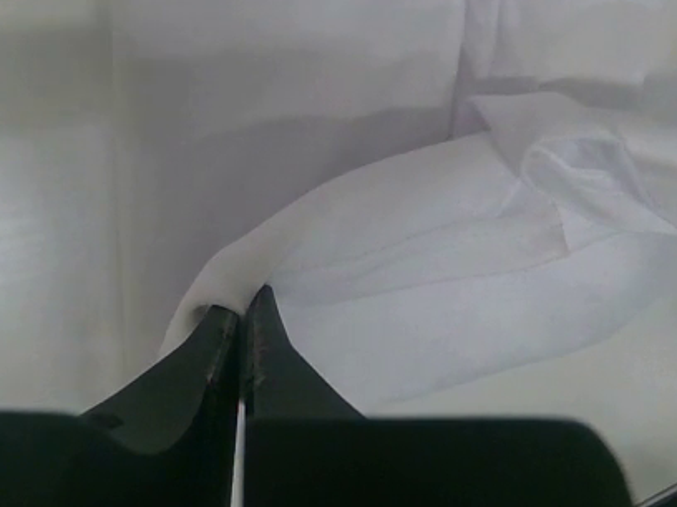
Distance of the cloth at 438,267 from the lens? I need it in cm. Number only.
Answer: 23.0
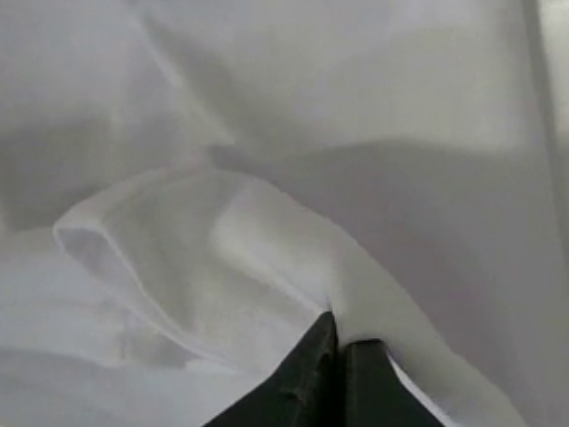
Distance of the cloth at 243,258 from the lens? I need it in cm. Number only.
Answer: 17.9
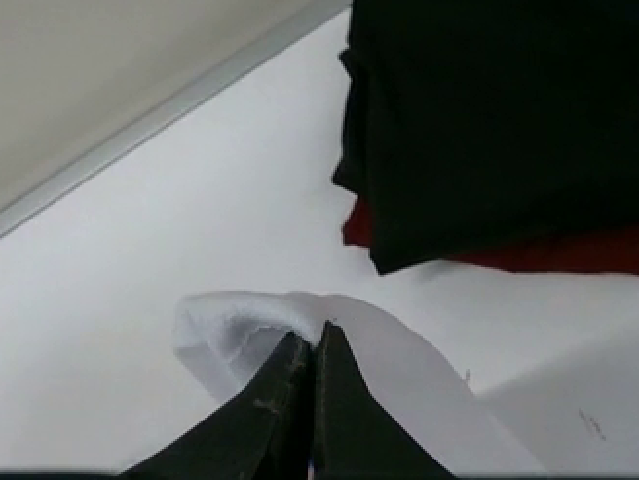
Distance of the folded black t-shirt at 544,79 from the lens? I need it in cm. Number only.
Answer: 44.0
